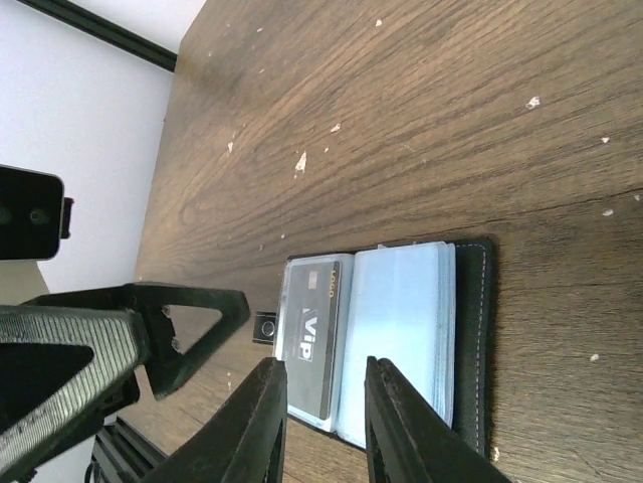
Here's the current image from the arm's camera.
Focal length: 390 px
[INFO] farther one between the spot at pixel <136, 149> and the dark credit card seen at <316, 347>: the spot at pixel <136, 149>
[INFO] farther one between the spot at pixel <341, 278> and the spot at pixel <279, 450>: the spot at pixel <341, 278>
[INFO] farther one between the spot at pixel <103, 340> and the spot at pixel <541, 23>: the spot at pixel <541, 23>
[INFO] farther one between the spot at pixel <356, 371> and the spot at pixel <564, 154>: the spot at pixel <356, 371>
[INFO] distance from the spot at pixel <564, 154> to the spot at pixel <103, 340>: 7.0 in
